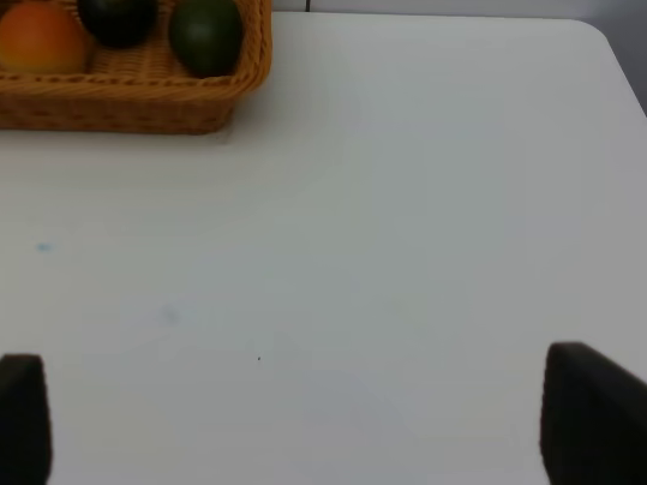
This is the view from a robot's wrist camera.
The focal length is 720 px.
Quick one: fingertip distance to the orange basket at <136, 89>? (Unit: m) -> about 0.391 meters
